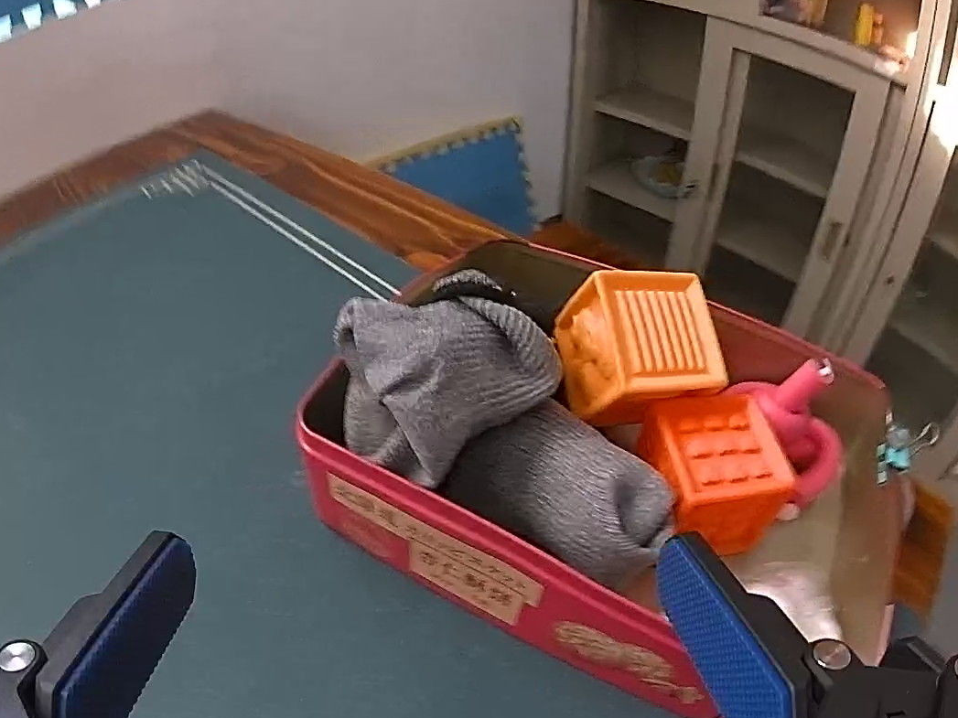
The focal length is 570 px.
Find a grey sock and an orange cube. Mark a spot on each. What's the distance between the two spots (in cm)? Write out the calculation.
Grey sock: pixel (449, 369), depth ≈ 18.7 cm
Orange cube: pixel (637, 337), depth ≈ 21.4 cm
Gap across the image ≈ 7.8 cm
Depth gap = 21.4 - 18.7 = 2.7 cm
Straight-line distance = √(gap across the image² + depth gap²) = √(7.8² + 2.7²) = 8.3 cm
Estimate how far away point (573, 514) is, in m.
0.188
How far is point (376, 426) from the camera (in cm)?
19.6
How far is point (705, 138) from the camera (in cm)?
111.0
